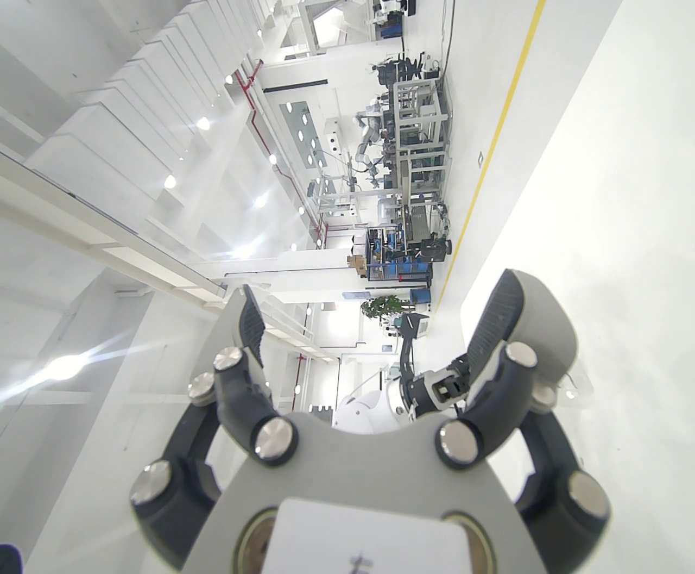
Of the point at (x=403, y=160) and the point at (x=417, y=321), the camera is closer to the point at (x=417, y=321).
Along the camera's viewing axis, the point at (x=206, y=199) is 4.45 m out.
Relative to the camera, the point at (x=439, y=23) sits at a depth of 3.53 m.
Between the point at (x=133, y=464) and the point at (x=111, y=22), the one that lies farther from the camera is the point at (x=133, y=464).
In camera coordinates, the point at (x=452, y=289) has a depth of 3.87 m.
